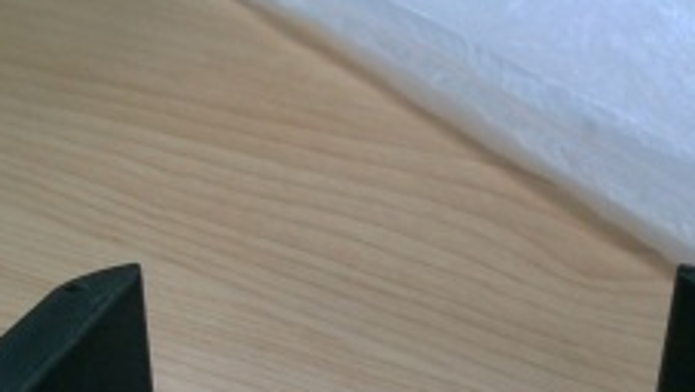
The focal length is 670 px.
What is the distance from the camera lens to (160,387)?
168mm

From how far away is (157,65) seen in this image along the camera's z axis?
29.9cm

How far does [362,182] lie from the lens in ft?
0.734

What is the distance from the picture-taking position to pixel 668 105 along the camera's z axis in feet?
0.785

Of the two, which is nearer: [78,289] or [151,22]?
[78,289]

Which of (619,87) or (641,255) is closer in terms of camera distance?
(641,255)

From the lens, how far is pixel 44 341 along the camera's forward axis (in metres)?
0.073

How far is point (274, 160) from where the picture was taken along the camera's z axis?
23.8 cm

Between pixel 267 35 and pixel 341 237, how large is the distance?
140 millimetres

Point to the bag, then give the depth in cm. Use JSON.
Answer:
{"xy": [681, 81], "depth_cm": 24.9}

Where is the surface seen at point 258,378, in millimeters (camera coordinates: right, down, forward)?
(-23, 47, 167)

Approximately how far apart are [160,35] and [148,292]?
16.6 centimetres

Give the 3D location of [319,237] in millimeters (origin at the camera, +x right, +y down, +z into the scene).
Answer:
(-9, 13, 205)

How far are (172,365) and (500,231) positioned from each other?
0.336 ft

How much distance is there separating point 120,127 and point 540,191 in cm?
16.0

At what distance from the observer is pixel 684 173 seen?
0.208m

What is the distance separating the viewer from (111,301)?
8.4 cm

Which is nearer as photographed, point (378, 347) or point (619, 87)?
point (378, 347)
